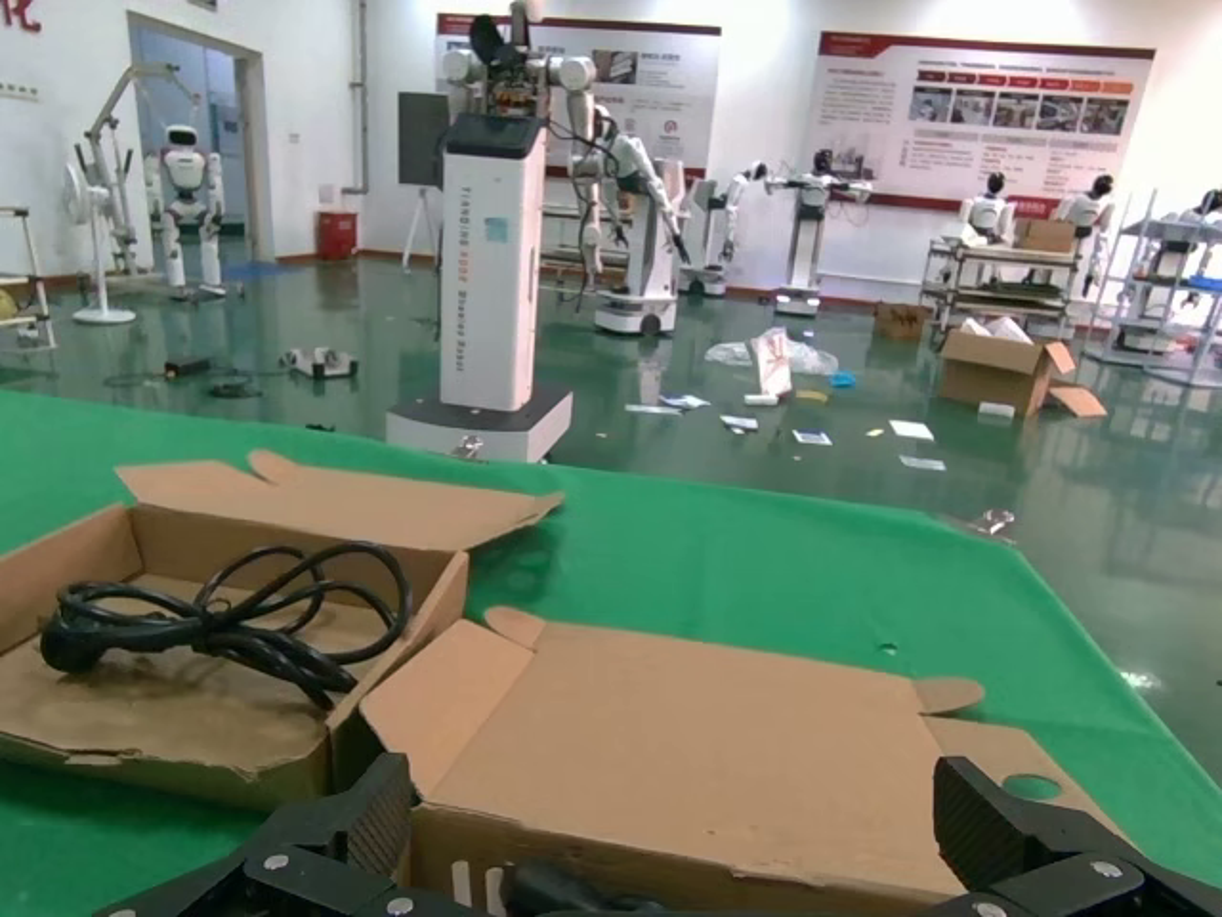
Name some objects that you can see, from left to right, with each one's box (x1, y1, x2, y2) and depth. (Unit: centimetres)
1. open cardboard box: [0, 453, 561, 808], 39.0 cm
2. metal cart: [0, 206, 57, 352], 391.1 cm
3. coiled black cable: [40, 543, 412, 711], 39.2 cm
4. white standing fan: [63, 162, 136, 325], 473.2 cm
5. white humanoid robot: [160, 124, 227, 298], 517.7 cm
6. red box: [317, 212, 357, 260], 693.2 cm
7. open cardboard box: [361, 609, 1107, 913], 33.6 cm
8. white humanoid robot: [386, 0, 601, 462], 265.8 cm
9. wall poster: [435, 13, 720, 176], 685.4 cm
10. white humanoid robot: [582, 107, 689, 334], 542.8 cm
11. white humanoid robot: [680, 160, 768, 298], 701.8 cm
12. white humanoid robot: [766, 149, 873, 317], 693.8 cm
13. wall poster: [811, 32, 1155, 216], 649.9 cm
14. metal cart: [920, 239, 1079, 338], 626.8 cm
15. open cardboard box: [938, 331, 1107, 416], 462.6 cm
16. white humanoid robot: [1054, 174, 1115, 294], 594.7 cm

